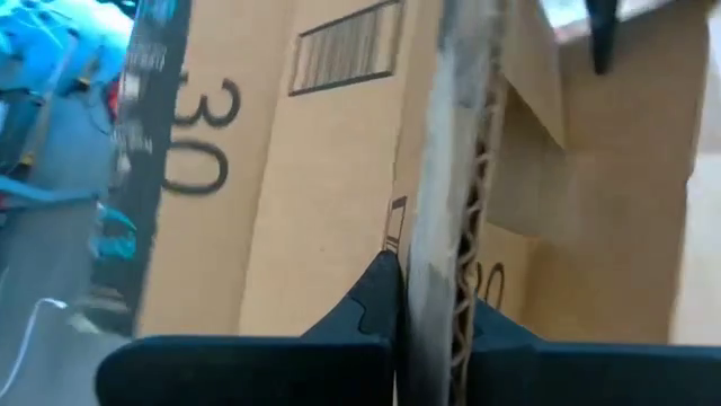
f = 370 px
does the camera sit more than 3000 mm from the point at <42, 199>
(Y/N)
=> N
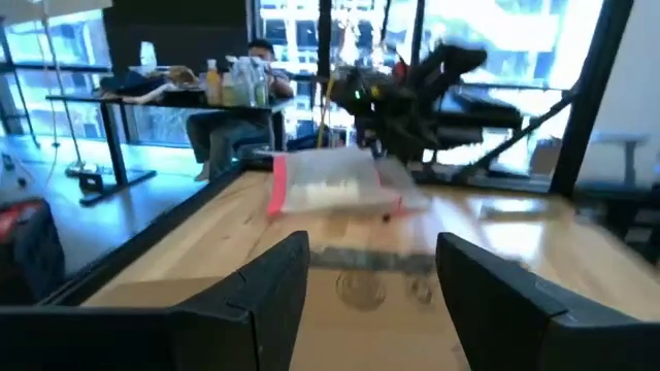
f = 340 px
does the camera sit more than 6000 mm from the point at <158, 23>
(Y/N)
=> N
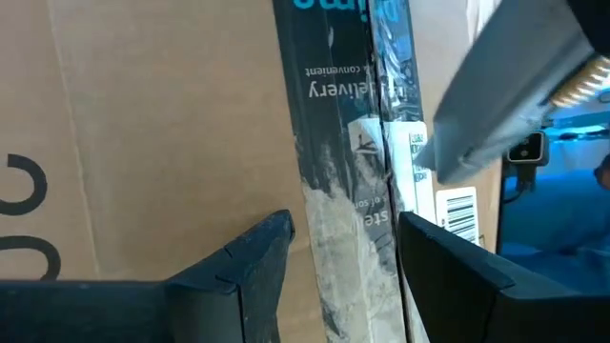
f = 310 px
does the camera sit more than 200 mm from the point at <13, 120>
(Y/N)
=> N
